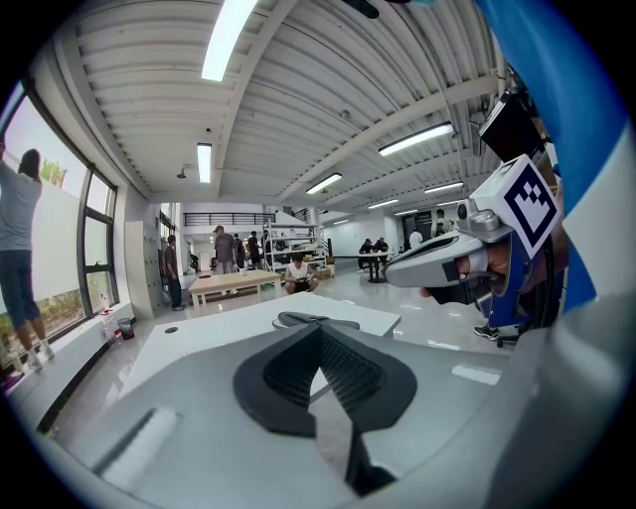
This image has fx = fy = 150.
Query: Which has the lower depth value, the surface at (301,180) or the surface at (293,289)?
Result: surface at (293,289)
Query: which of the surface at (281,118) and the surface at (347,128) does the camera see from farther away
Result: surface at (347,128)
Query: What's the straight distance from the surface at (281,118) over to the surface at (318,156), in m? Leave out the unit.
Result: 1.15
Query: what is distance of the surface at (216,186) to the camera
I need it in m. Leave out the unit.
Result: 2.84
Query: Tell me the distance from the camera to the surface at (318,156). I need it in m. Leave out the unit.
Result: 2.63
